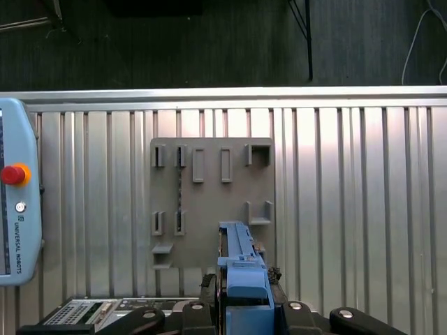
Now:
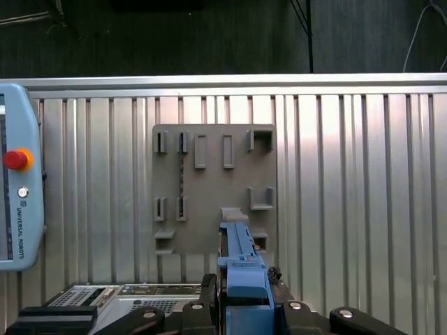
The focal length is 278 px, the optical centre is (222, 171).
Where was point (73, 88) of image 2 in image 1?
[71, 101]
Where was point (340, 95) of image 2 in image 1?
[338, 108]
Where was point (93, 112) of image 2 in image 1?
[91, 125]
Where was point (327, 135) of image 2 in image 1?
[325, 148]
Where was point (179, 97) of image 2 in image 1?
[177, 110]
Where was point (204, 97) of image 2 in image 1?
[202, 110]
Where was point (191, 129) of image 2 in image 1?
[189, 143]
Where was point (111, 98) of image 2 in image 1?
[109, 111]
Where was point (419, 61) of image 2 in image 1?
[418, 65]
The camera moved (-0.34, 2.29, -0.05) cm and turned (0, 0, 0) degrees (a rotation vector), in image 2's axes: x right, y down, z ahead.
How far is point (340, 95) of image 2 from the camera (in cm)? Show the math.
In image 1: (338, 108)
Lens distortion: small
Without the rotation = (338, 108) rotated by (0, 0, 0) degrees = (338, 108)
Shift in y = 108 - 95 = 13 px
Pixels from centre = 108 - 171 = -63 px
Depth = (focal length × move down - pixels from centre × move ahead) / shift = (278 × 2.29 - (-63) × (-0.05)) / 13 = (636.62 - 3.15) / 13 = 633.47 / 13 = 48.7 cm
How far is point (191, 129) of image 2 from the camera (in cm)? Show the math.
In image 1: (189, 143)
Lens distortion: small
Without the rotation = (189, 143) rotated by (0, 0, 0) degrees = (189, 143)
Shift in y = 143 - 129 = 14 px
Pixels from centre = 143 - 171 = -28 px
Depth = (focal length × move down - pixels from centre × move ahead) / shift = (278 × 2.29 - (-28) × (-0.05)) / 14 = (636.62 - 1.4) / 14 = 635.22 / 14 = 45.4 cm
